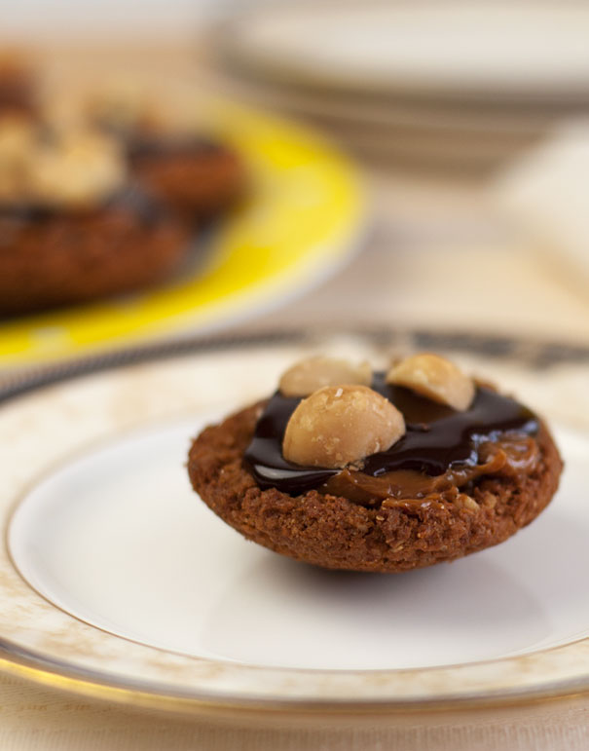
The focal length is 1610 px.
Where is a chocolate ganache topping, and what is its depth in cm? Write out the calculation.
Pixel: (418, 445)
Opposite edges: (245, 457), (537, 419)
Apparent size = √((537 − 245)² + (457 − 419)²) = 294 px
Physical size ≈ 4.8 cm
Distance from the camera = focal length × physical size ÷ apparent size = 1610 × 4.8 ÷ 294 = 26.3 cm
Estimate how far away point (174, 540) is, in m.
0.28
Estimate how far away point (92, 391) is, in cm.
32.5
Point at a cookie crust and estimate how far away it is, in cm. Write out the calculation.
Pixel: (357, 522)
Opposite edges: (194, 487), (533, 519)
Apparent size = √((533 − 194)² + (519 − 487)²) = 341 px
Physical size ≈ 5.4 cm
Distance from the camera = focal length × physical size ÷ apparent size = 1610 × 5.4 ÷ 341 = 25.5 cm
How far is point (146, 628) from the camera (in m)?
0.26
